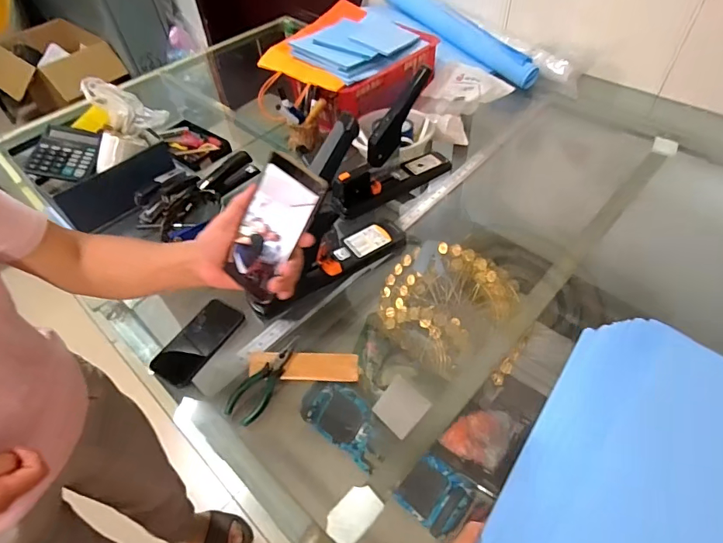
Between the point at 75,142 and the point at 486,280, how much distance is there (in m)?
1.227

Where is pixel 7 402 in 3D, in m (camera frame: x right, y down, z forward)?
(-0.464, 0.171, 0.584)

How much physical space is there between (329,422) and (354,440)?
0.101 meters

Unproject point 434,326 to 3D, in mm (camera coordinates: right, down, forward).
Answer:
(240, 183, 1473)

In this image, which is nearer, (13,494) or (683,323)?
(13,494)

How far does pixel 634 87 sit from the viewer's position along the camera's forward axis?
1.255 metres

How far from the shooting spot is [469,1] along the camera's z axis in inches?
59.00

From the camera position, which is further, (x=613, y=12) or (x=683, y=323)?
(x=683, y=323)

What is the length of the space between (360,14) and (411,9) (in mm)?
261

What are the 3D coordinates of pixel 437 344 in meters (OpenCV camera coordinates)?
(0.257, 0.244, 1.500)

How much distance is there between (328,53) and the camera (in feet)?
3.638

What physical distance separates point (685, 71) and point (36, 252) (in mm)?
1571

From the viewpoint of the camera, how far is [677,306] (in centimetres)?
170.2

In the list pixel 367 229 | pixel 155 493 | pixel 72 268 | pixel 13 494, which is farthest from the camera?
pixel 155 493

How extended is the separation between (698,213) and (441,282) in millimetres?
898

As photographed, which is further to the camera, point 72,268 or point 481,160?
point 481,160

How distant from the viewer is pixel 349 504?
607 mm

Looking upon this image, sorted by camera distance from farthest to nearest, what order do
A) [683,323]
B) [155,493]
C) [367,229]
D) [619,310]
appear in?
[619,310], [683,323], [155,493], [367,229]

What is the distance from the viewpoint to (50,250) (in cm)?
62.7

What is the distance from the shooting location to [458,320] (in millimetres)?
1560

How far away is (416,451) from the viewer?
656 mm

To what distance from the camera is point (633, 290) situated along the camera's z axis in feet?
5.978

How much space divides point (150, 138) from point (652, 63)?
1326mm
